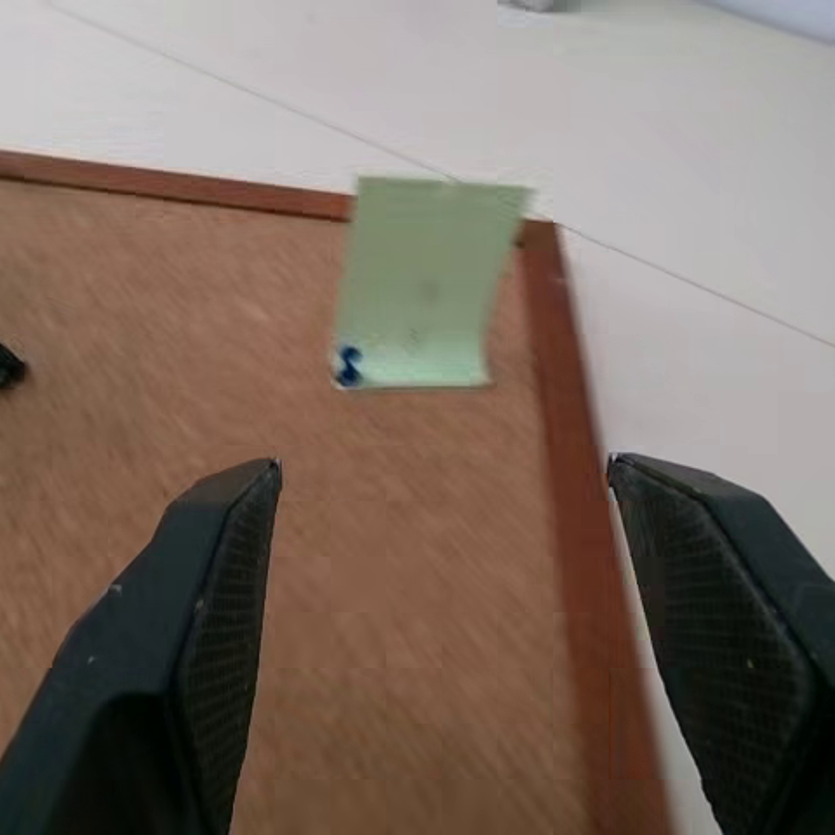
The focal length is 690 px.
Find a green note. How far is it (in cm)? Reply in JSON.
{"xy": [430, 242], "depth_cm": 20.0}
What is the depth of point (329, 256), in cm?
25.9
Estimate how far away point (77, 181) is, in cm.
26.8
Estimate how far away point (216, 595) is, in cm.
6.7
